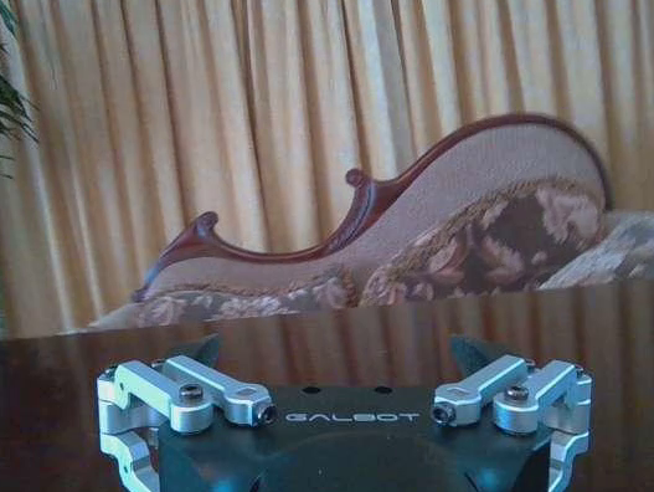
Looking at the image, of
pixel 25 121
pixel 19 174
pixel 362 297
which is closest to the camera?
pixel 362 297

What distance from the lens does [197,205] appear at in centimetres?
232.7

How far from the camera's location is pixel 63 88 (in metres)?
2.304

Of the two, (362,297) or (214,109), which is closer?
(362,297)

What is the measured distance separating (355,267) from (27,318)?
1920 millimetres

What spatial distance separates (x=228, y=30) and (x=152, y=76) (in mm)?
432

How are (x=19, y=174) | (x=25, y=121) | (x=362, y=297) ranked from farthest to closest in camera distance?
1. (x=19, y=174)
2. (x=25, y=121)
3. (x=362, y=297)

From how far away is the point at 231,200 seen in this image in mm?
2316

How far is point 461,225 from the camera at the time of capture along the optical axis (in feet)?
4.627

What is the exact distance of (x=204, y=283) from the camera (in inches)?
63.96

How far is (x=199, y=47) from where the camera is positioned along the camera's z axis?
2216 millimetres

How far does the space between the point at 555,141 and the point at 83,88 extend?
6.868ft

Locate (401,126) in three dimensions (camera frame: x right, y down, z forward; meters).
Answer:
(0.328, -0.529, 2.140)

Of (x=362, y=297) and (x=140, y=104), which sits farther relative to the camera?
(x=140, y=104)

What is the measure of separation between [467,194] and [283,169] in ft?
3.188

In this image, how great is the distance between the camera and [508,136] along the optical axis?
1.585 meters

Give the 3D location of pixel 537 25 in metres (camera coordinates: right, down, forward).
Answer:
(0.895, -0.936, 2.048)

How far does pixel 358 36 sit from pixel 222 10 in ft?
2.070

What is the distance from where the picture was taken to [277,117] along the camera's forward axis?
2237mm

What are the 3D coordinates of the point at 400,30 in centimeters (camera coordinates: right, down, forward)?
(32.2, -94.8, 211.3)

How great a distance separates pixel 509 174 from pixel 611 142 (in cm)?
84.0

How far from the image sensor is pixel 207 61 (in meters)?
2.220

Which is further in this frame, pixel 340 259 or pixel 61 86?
pixel 61 86
